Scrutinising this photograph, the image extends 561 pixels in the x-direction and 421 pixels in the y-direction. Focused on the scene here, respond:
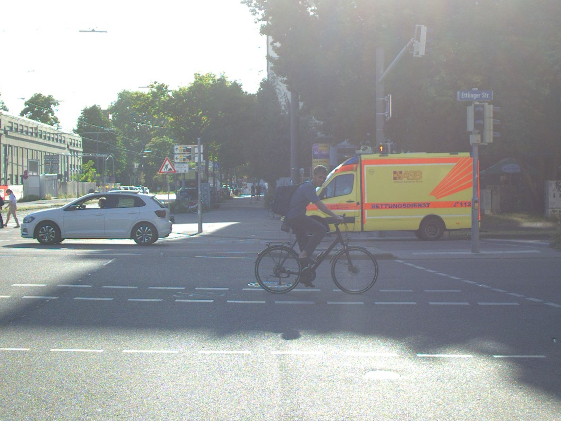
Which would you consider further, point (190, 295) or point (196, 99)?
point (196, 99)

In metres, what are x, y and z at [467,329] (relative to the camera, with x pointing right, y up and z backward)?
(2.13, -1.35, -13.68)

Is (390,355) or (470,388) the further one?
(390,355)

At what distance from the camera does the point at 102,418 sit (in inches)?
323

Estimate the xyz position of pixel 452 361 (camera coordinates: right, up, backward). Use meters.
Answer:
(1.63, -1.41, -11.35)

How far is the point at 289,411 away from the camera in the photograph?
28.1 feet

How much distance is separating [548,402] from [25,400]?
12.8ft

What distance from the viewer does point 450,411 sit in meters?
8.81

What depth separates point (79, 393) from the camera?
9212 mm

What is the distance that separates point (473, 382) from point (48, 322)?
567 cm

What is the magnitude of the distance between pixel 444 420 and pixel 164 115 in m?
72.0

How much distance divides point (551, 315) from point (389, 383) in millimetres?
5914

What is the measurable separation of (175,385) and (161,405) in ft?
3.27

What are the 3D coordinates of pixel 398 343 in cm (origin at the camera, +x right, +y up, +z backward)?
(121, -135, -1231)

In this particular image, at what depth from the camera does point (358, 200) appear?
37.3 m

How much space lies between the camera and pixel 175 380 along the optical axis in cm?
982

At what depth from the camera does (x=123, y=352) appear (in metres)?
11.4

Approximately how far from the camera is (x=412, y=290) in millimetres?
18344

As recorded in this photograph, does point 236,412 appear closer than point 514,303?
Yes

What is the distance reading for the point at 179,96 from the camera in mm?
76570

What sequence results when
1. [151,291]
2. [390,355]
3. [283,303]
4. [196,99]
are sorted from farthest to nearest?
1. [196,99]
2. [151,291]
3. [283,303]
4. [390,355]

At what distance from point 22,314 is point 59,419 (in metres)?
6.85

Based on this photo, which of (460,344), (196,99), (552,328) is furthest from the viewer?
(196,99)
